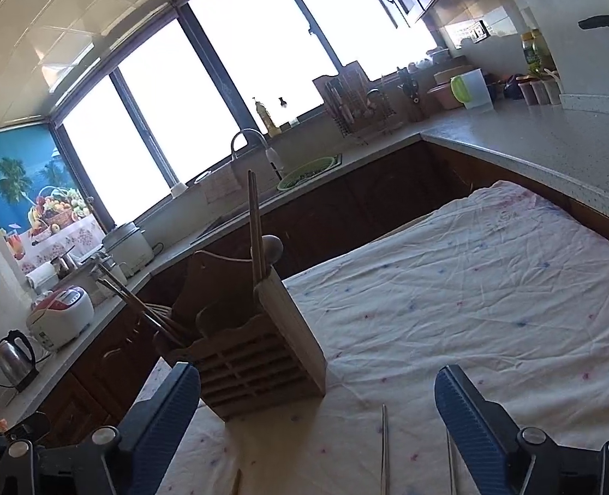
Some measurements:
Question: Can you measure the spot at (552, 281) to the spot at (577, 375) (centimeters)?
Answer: 13.4 centimeters

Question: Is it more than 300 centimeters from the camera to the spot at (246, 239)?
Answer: no

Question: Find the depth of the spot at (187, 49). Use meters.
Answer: 1.874 meters

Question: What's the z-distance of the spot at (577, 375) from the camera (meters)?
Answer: 0.186 meters

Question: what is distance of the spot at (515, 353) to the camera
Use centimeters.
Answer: 24.7 centimeters

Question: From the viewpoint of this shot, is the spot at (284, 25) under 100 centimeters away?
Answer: no

